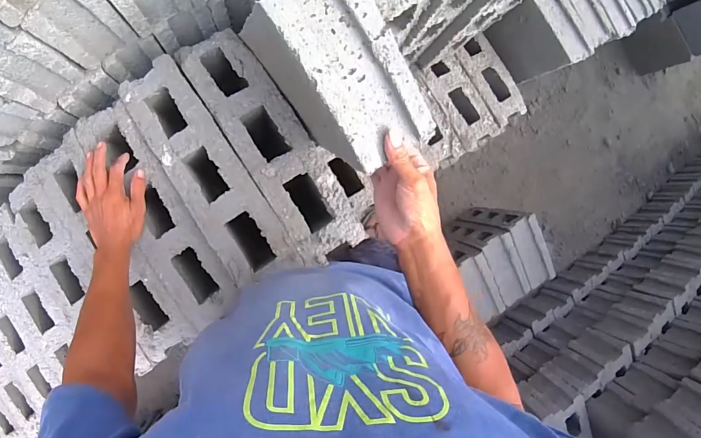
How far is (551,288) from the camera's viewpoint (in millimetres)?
1372

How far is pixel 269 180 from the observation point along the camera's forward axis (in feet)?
1.78

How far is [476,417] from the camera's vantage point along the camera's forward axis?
0.700 ft

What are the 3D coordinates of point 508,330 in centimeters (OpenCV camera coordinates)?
(57.1, 37.2, 129.7)

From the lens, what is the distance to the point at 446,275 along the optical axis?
415 millimetres

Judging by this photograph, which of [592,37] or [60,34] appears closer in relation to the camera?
[60,34]

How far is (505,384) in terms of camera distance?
0.38m

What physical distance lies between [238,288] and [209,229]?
9.5 cm

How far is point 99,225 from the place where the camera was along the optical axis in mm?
486

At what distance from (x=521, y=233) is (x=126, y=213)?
950mm

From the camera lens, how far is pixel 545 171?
4.769 ft

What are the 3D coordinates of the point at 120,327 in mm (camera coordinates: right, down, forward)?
(-261, 119, 387)

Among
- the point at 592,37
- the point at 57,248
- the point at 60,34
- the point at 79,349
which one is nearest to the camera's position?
the point at 79,349

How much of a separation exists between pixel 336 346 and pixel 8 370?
2.277 feet

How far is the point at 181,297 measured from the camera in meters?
0.54

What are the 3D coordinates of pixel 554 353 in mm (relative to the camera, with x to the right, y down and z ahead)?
(624, 367, 1027)

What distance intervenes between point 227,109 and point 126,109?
0.16 metres

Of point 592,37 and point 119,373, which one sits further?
point 592,37

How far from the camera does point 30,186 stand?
1.634ft

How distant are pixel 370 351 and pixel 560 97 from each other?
1585 mm

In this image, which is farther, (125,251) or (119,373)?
(125,251)

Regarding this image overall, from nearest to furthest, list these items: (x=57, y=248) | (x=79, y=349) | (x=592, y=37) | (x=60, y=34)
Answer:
(x=79, y=349) < (x=60, y=34) < (x=57, y=248) < (x=592, y=37)

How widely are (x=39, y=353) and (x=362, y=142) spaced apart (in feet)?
2.10
